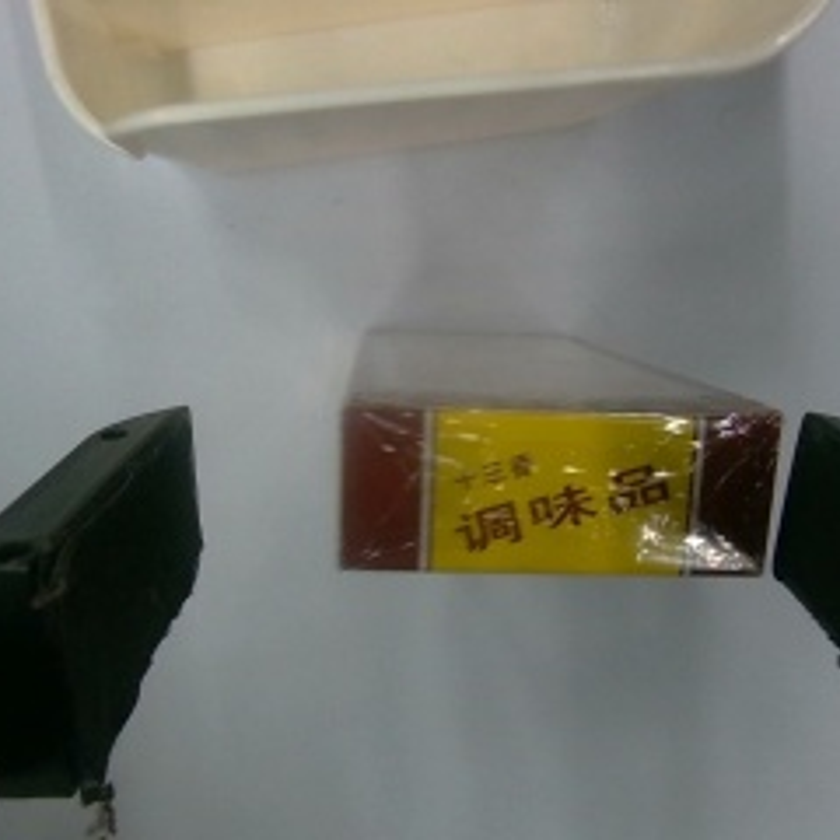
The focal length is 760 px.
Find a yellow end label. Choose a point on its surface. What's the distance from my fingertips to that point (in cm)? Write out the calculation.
Where the fingertips would meet: pixel (472, 463), depth ~ 11.2 cm
Yellow end label: pixel (558, 498), depth ~ 10.0 cm
Forward = object depth - fingertip depth = 10.0 - 11.2 = -1.2 cm
Right of the fingertips ~ 1.0 cm
Down from the fingertips ~ 0.4 cm
Distance = sqrt(forward**2 + right**2 + down**2) = sqrt((-1.2)**2 + 1.0**2 + 0.4**2) = 1.6 cm
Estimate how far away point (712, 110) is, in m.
0.210
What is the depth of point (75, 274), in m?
0.211
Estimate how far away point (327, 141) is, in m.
0.172
